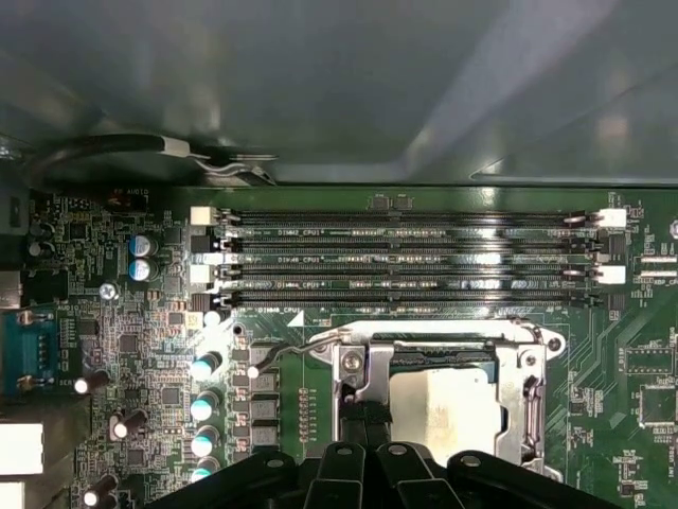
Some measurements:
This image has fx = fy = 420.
Q1. How far off is the surface at (229, 453) from whoever took this picture? Roughly is fine. Tell me briefly.
A1. Roughly 17 centimeters from the viewpoint.

Q2. Compute the depth of the surface at (33, 63) in camera coordinates. Roughly is fine. Tell me briefly.
A2. It's roughly 7 centimeters from the lens.

Q3. What depth does the camera see the surface at (443, 471) at? Roughly is fine. Tell me briefly.
A3. That's 11 centimeters.

Q4. Compute the depth of the surface at (35, 122) in camera coordinates. Roughly is fine. Tell me briefly.
A4. Around 10 centimeters.

Q5. the depth at the surface at (393, 142)? Roughly is fine. Tell me briefly.
A5. It's 12 centimeters away.

Q6. distance camera the surface at (369, 434)
Roughly is fine. Tell me briefly.
A6. Depth: 14 centimeters.

